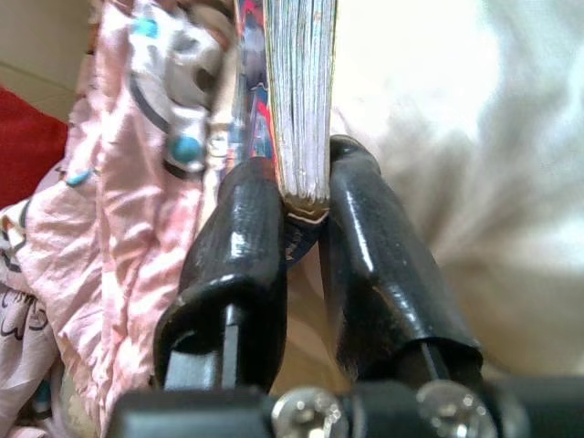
> Compare the depth of the surface at 527,39 and the surface at 120,342; which is closer to the camera?
The surface at 527,39
> How far is the surface at 74,278 located from the surface at 120,342? [cm]
Around 11.2 centimeters
> How far does the surface at 155,288 sit from the surface at 24,128? [cm]
Around 71.6 centimeters
> What's the front-to-back distance from the surface at 557,320 to the surface at 155,288, relative to the camera? [cm]
Around 20.3 centimeters
> Please determine whether the surface at 525,300 is closer to the camera than the surface at 24,128.
Yes
> Tell me the distance between the camera and the surface at 74,278. [cm]
Around 41.4 centimeters
> Find the real distance, not the image one, between the surface at 525,300 and the surface at 557,320. [cm]
Around 1.2 centimeters
